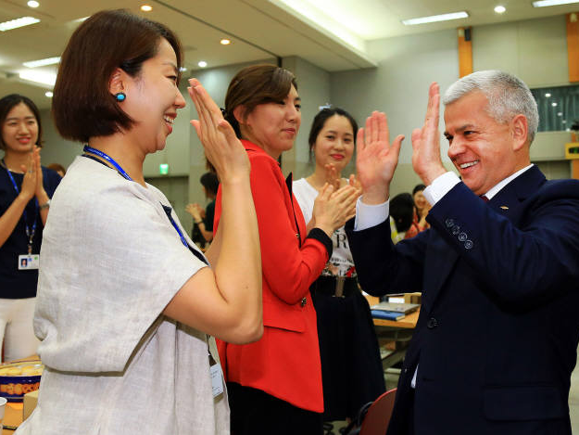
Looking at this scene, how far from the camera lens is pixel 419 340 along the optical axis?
1516mm

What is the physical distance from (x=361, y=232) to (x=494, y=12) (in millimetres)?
9144

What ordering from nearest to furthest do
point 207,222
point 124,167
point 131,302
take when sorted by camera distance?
1. point 131,302
2. point 124,167
3. point 207,222

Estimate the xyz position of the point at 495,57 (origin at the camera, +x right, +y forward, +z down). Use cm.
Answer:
(369, 1006, -288)

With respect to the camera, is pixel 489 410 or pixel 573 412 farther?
pixel 573 412

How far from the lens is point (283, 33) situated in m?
8.73

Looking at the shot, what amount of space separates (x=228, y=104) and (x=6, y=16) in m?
7.57

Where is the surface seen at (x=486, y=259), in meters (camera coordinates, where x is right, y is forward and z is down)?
(0.44, 1.25, 0.09)

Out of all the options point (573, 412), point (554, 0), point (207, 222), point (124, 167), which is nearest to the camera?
point (124, 167)

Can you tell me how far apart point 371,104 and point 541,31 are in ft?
10.6

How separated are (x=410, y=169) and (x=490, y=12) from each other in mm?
3035

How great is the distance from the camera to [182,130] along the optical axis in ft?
38.0

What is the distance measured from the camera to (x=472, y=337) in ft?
4.51

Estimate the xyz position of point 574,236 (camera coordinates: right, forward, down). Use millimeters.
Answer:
(654, 1286, 42)

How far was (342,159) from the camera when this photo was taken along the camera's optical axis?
316 centimetres

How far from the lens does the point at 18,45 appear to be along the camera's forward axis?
953 centimetres

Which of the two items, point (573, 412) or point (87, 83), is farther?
point (573, 412)

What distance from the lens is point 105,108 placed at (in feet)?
3.72

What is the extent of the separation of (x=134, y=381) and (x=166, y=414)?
86 mm

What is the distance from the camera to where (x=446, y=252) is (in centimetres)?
152

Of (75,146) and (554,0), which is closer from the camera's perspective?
(554,0)

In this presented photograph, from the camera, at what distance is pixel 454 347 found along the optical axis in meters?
1.39

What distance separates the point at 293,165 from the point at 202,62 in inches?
101
